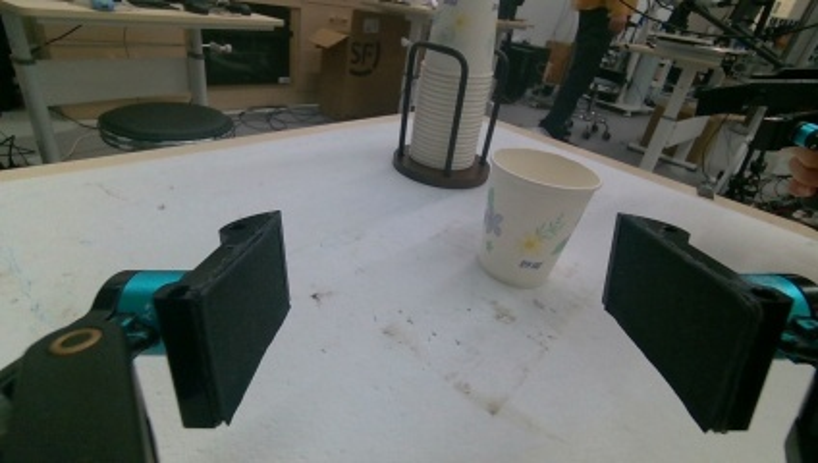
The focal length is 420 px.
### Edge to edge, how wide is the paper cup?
5.9 cm

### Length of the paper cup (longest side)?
9.8 cm

